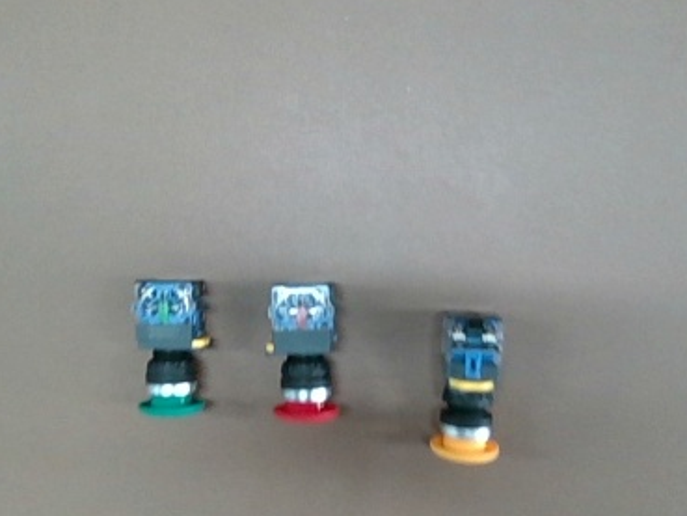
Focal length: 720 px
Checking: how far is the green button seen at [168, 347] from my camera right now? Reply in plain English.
It's 408 millimetres away.
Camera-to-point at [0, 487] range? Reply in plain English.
Roughly 452 millimetres.
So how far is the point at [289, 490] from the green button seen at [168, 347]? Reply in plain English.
Estimated: 116 millimetres.
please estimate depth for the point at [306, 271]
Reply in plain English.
I'd say 426 millimetres.
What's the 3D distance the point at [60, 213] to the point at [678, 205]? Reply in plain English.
approx 362 millimetres
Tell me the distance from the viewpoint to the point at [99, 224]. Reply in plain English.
Its depth is about 436 millimetres.
